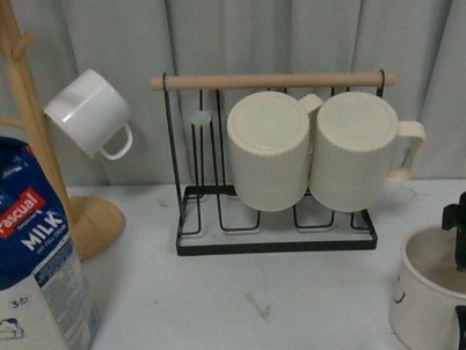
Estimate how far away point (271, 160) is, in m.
0.408
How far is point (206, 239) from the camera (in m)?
0.534
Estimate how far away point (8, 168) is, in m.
0.333
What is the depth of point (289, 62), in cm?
51.8
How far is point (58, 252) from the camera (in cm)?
34.4
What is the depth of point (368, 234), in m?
0.538
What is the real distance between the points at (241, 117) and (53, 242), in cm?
19.3
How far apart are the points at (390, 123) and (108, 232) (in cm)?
33.3
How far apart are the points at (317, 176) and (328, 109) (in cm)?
6.5
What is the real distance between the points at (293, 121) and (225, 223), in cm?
17.1
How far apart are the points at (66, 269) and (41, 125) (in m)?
0.177
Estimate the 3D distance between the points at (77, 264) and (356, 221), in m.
0.316
